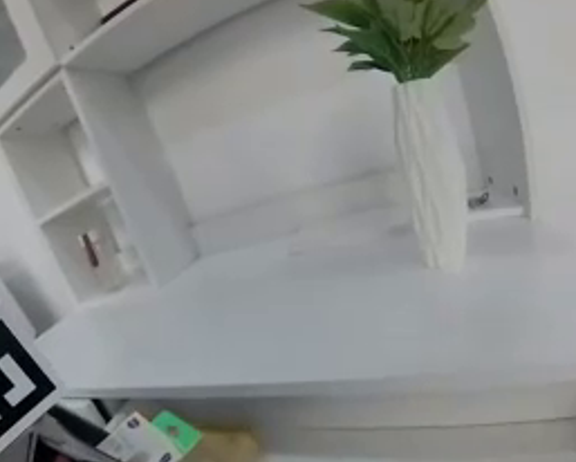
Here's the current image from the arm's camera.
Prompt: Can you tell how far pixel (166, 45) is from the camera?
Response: approximately 0.753 m

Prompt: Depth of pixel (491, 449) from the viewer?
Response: approximately 0.282 m

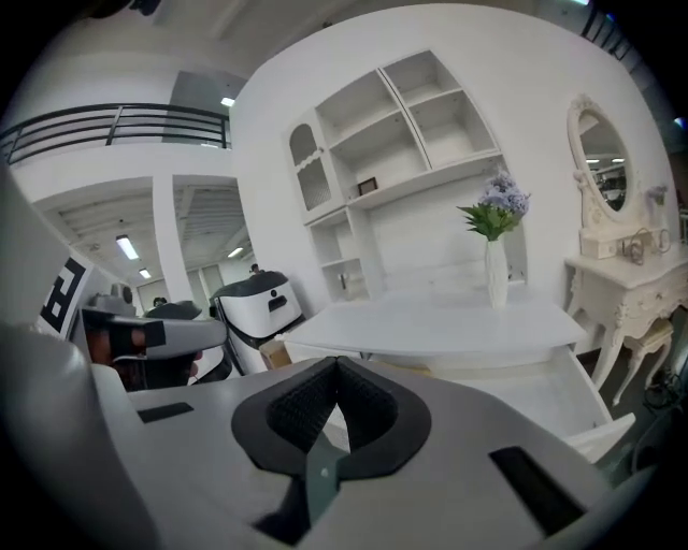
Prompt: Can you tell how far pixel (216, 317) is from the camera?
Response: approximately 1.040 m

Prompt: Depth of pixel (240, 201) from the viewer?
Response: approximately 2.351 m

